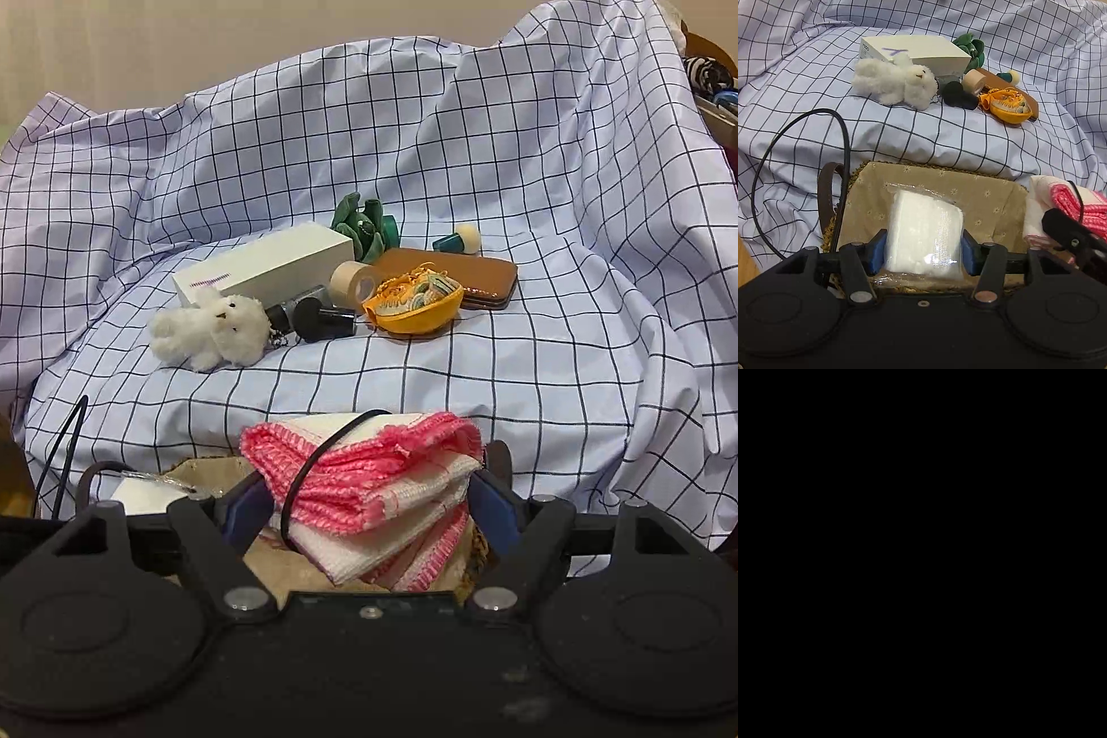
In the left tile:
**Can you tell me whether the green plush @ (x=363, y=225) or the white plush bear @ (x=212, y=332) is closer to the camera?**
I'd say the white plush bear.

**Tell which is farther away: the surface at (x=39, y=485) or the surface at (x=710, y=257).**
The surface at (x=39, y=485) is more distant.

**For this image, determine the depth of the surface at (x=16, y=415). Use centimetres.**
Roughly 39.8 cm.

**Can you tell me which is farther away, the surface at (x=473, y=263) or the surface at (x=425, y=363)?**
The surface at (x=473, y=263) is further away.

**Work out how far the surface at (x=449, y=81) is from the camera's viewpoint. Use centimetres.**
It's roughly 47.3 cm from the lens.

